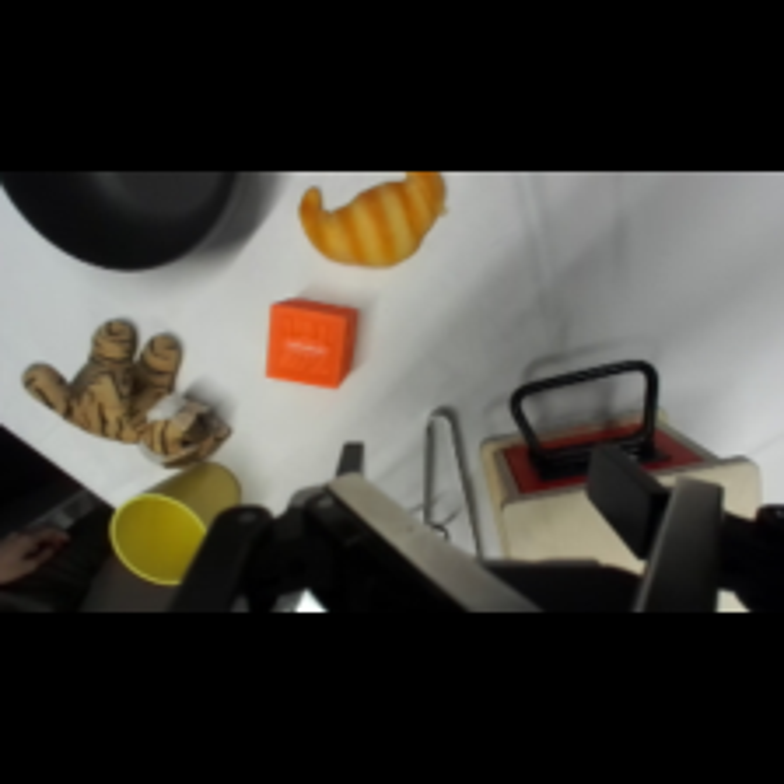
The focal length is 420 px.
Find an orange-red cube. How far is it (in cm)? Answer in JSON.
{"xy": [313, 344], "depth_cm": 30.9}
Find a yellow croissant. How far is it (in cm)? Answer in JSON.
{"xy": [386, 225], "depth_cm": 30.1}
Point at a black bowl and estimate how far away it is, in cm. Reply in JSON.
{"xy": [127, 222], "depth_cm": 32.3}
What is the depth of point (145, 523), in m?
0.365
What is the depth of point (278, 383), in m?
0.369
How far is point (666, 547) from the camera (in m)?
0.082
